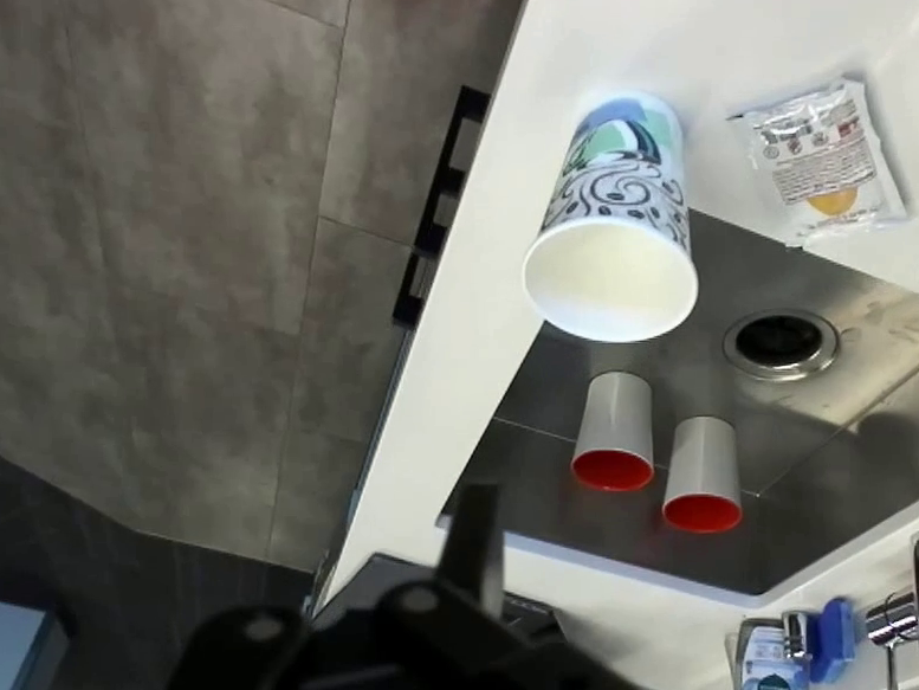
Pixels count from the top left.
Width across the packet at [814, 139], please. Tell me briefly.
The real-world width of the packet at [814, 139] is close to 2.3 in.
